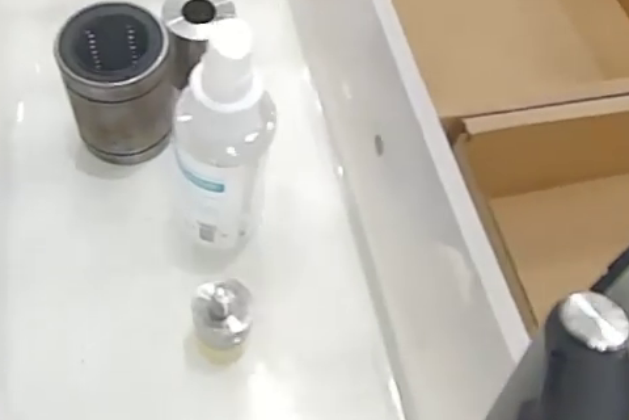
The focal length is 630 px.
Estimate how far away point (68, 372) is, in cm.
27.2
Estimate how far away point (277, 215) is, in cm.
32.2
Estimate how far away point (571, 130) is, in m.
0.294
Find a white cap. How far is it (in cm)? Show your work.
Position in the image: (224, 76)
Edges: (217, 22), (229, 109)
Apparent span = √((229 − 217)² + (109 − 22)²) = 88 px
True span ≈ 3.0 cm
Depth = focal length × true span / apparent span = 630 × 3.0 / 88 = 21.5 cm
